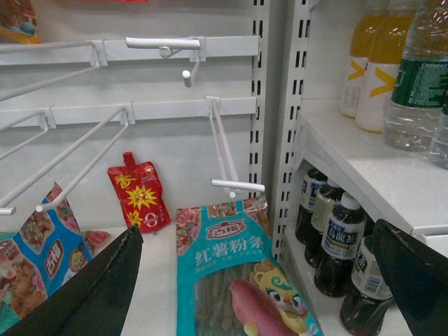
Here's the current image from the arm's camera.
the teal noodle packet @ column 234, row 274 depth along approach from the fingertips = 23.0 centimeters
